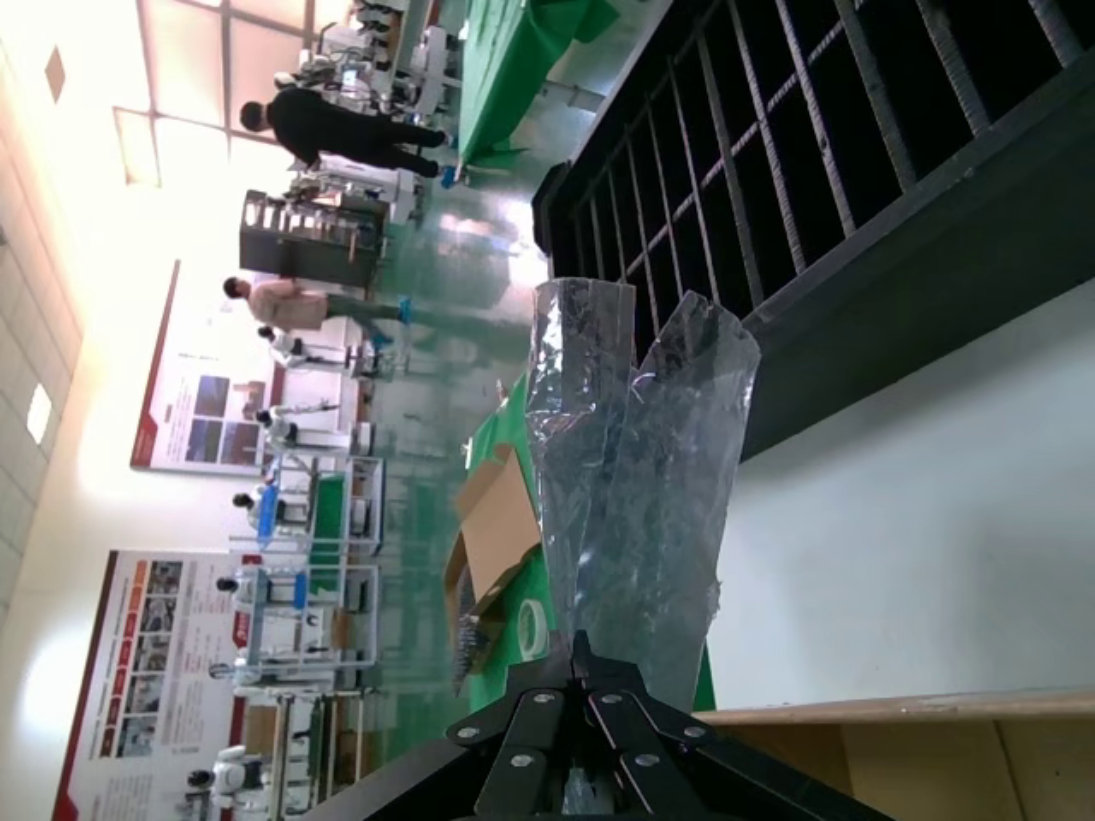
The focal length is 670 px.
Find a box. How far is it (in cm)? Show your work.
Position in the image: (500, 531)
Edge pixels: (483, 613), (509, 444)
Span in pixels = sqrt((509 - 483)^2 + (613 - 444)^2) = 171 px
True span ≈ 31.1 cm
Distance = focal length * true span / span in pixels = 670 * 31.1 / 171 = 121.9 cm
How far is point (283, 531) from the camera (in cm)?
644.6
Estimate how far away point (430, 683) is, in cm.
442.8
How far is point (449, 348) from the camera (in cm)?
490.7
